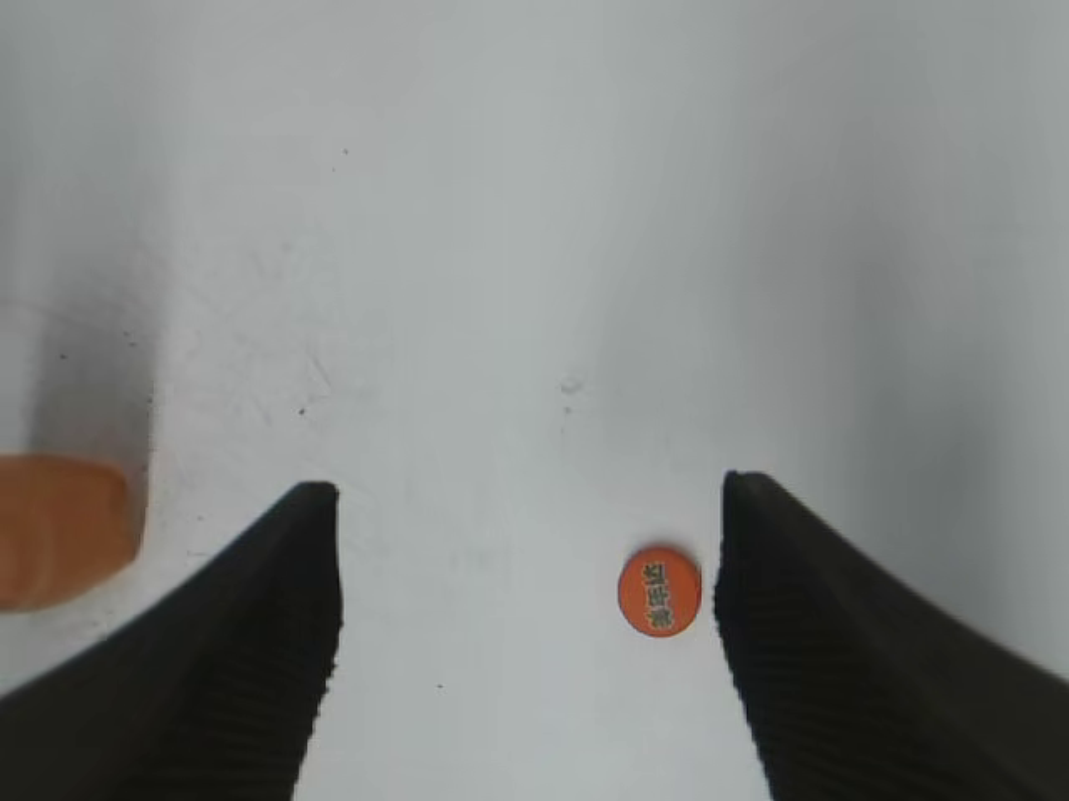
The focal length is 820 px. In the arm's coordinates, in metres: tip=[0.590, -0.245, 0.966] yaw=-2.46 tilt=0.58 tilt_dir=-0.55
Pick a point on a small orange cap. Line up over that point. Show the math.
Small orange cap: pixel (658, 591)
Going straight down, the gripper lands at: (628, 496)
Offset right in the image ~ 0.010 m
Offset up in the image ~ -0.032 m
Image right, in the arm's axes = (cos(yaw), sin(yaw)) = (cos(-2.46), sin(-2.46)) = (-0.777, -0.630)
Image up, in the arm's axes = (-sin(yaw), cos(yaw)) = (0.630, -0.777)
Move = offset right * image right + offset up * image up = 0.010 * (-0.777, -0.630) + (-0.032) * (0.630, -0.777) = (-0.028, 0.019) m
Goal = tip + move = (0.590, -0.245) + (-0.028, 0.019) = (0.562, -0.226) m
Length of the move = sqrt((-0.028)**2 + 0.019**2) = 0.034 m
Lined up before the move (within 0.02 m)? 0.034 >= 0.02, so no
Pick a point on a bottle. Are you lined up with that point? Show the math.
Bottle: pixel (69, 538)
Going straight down, the gripper lands at: (628, 496)
Offset right in the image ~ -0.203 m
Offset up in the image ~ -0.013 m
Image right, in the arm's axes = (cos(yaw), sin(yaw)) = (cos(-2.46), sin(-2.46)) = (-0.777, -0.630)
Image up, in the arm's axes = (-sin(yaw), cos(yaw)) = (0.630, -0.777)
Move = offset right * image right + offset up * image up = -0.203 * (-0.777, -0.630) + (-0.013) * (0.630, -0.777) = (0.150, 0.138) m
Goal = tip + move = (0.590, -0.245) + (0.150, 0.138) = (0.740, -0.107) m
Length of the move = sqrt(0.150**2 + 0.138**2) = 0.204 m
Lined up (within 0.02 m)? 0.204 >= 0.02, so no
